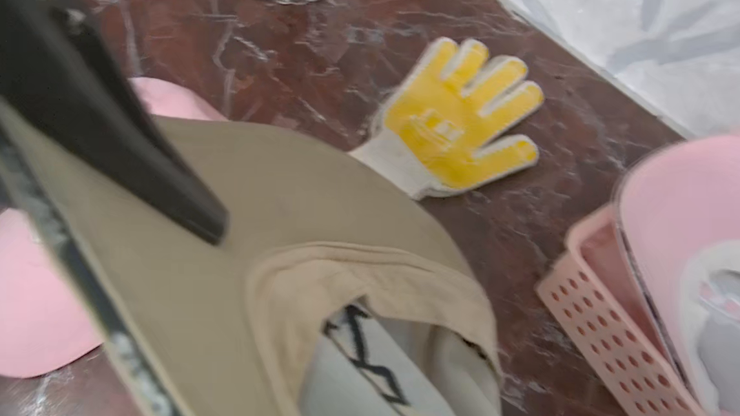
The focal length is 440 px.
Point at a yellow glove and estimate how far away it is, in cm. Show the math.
Position in the image: (460, 97)
Edge pixels: (401, 84), (524, 168)
Span in pixels = √((524 - 401)² + (168 - 84)²) = 149 px
Real span ≈ 14.6 cm
Distance = focal length · real span / span in pixels = 440 · 14.6 / 149 = 43.1 cm
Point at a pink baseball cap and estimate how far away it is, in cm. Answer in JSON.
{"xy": [16, 318], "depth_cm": 34.6}
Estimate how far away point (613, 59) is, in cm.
50.3
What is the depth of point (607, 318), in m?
0.304
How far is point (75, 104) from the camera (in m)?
0.089
